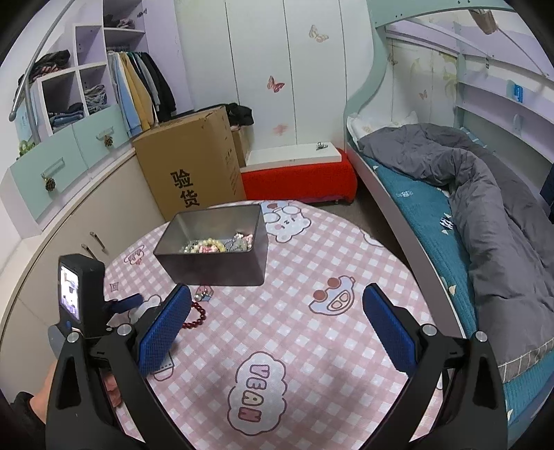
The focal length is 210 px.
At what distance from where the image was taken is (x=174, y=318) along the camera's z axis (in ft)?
0.281

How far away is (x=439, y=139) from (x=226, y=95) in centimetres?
149.3

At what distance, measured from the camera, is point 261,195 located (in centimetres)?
144.5

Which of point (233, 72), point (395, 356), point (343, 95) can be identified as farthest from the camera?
point (343, 95)

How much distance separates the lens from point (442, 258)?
560 mm

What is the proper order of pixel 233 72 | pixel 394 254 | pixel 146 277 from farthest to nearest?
pixel 233 72
pixel 394 254
pixel 146 277

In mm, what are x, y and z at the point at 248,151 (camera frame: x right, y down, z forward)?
(-208, -557, 1528)

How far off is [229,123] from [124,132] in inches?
24.08

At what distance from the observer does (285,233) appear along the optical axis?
0.343 meters

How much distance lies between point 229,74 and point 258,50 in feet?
0.901

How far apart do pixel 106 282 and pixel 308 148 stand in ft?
4.762

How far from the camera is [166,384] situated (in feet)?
0.568

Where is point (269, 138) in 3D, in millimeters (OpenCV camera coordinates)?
(-56, -661, 1544)

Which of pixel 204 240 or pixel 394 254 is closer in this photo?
pixel 204 240

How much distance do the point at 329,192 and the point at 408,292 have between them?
4.152 feet

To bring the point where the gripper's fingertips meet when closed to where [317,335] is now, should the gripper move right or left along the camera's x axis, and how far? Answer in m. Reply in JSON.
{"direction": "right", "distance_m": 0.044}

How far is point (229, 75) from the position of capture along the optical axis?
1.219m

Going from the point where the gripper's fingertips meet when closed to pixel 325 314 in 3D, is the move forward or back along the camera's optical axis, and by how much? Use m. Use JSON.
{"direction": "forward", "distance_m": 0.102}

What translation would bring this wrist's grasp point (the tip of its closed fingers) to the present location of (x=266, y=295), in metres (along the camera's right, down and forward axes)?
(-0.014, 0.052, 0.134)

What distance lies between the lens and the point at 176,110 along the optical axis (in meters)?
1.261

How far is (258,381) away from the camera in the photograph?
178mm

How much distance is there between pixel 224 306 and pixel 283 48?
61.42 inches

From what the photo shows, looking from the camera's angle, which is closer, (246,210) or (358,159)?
(246,210)

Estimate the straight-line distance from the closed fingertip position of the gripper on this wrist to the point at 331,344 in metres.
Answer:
0.131

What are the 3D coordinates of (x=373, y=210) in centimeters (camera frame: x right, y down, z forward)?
(70.9, -10.9, 144.8)

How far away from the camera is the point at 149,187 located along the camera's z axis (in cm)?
101.0

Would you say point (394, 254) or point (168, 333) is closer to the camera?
point (168, 333)
